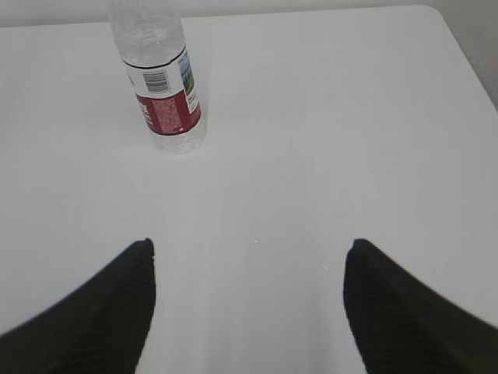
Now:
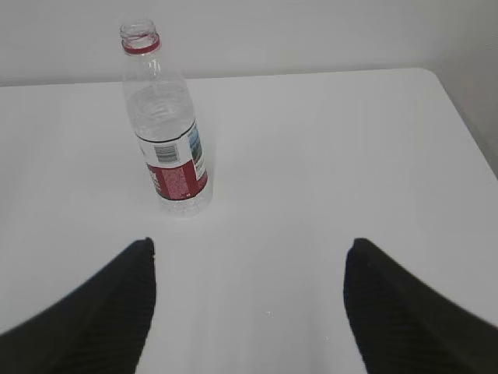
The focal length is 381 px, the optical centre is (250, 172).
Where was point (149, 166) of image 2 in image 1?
[138, 97]
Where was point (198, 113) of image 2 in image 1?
[191, 52]
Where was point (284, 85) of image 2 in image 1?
[281, 23]
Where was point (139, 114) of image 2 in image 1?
[126, 36]
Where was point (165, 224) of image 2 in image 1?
[158, 161]
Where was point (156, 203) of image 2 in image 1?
[147, 138]
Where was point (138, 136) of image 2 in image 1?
[125, 62]
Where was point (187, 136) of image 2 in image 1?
[177, 63]
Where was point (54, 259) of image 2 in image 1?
[46, 195]
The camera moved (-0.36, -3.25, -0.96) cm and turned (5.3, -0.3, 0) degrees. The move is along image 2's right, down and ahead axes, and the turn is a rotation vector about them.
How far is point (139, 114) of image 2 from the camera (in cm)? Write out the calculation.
Same point in image 1: (126, 36)
Lens distortion: small
Corrected for the turn = (126, 36) rotated by (-5.3, 0.3, 0) degrees = (132, 75)
Shift in y = 75 - 114 = -39 px
Pixels from centre = 75 - 172 = -97 px
Depth = (focal length * move down - pixels from centre * move ahead) / shift = (381 * (-3.25) - (-97) * (-0.96)) / (-39) = (-1238.25 - 93.12) / (-39) = -1331.37 / (-39) = 34.1 cm
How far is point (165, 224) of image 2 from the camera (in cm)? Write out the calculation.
Same point in image 1: (158, 161)
Lens distortion: small
Corrected for the turn = (158, 161) rotated by (-5.3, 0.3, 0) degrees = (160, 196)
Shift in y = 196 - 224 = -28 px
Pixels from centre = 196 - 172 = 24 px
Depth = (focal length * move down - pixels from centre * move ahead) / shift = (381 * (-3.25) - 24 * (-0.96)) / (-28) = (-1238.25 - (-23.04)) / (-28) = -1215.21 / (-28) = 43.4 cm
